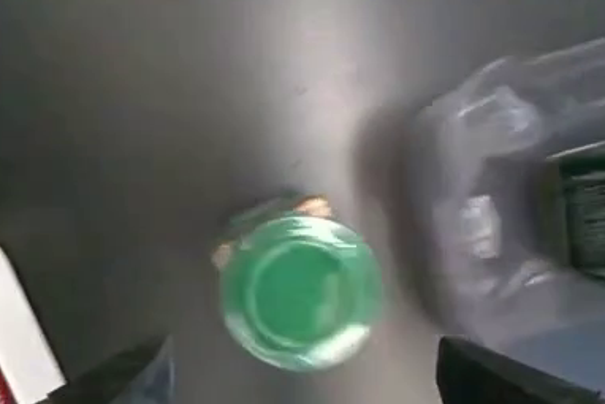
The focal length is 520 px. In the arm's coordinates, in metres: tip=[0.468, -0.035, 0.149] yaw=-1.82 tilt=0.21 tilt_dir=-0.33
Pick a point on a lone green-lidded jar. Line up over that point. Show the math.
Lone green-lidded jar: at (301, 290)
Where the gripper would land: (300, 330)
Gap right in the image ≈ -0.001 m
Gap up in the image ≈ 0.010 m
Image right, in the arm's axes = (cos(yaw), sin(yaw)) = (cos(-1.82), sin(-1.82)) = (-0.247, -0.969)
Image up, in the arm's axes = (-sin(yaw), cos(yaw)) = (0.969, -0.247)
Move = gap right · image right + gap up · image up = -0.001 · (-0.247, -0.969) + 0.010 · (0.969, -0.247) = (0.010, -0.002) m
New position = tip + move = (0.468, -0.035) + (0.010, -0.002) = (0.478, -0.037) m
Distance to move = √(0.010² + (-0.002)²) = 0.010 m
Lined up before moving (within 0.02 m)? 0.010 < 0.02, so yes
